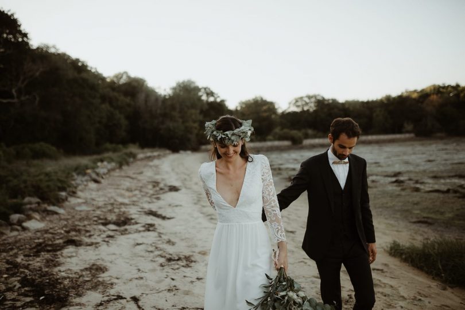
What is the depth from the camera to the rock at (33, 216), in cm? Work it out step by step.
Edge pixels: (25, 213), (41, 216)
Real size across the line of sight ≈ 36.4 cm
Apparent size = √((41 - 25)² + (216 - 213)²) = 16 px
Focal length ≈ 290 px
Distance = focal length × real size / apparent size = 290 × 36.4 / 16 = 659.8 cm
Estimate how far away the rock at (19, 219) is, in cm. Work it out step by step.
Edge pixels: (9, 218), (26, 219)
Real size across the line of sight ≈ 37.4 cm
Apparent size = √((26 - 9)² + (219 - 218)²) = 17 px
Distance = focal length × real size / apparent size = 290 × 37.4 / 17 = 638.0 cm
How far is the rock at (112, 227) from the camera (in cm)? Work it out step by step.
Edge pixels: (105, 227), (118, 227)
Real size across the line of sight ≈ 28.4 cm
Apparent size = 118 - 105 = 13 px
Distance = focal length × real size / apparent size = 290 × 28.4 / 13 = 633.5 cm
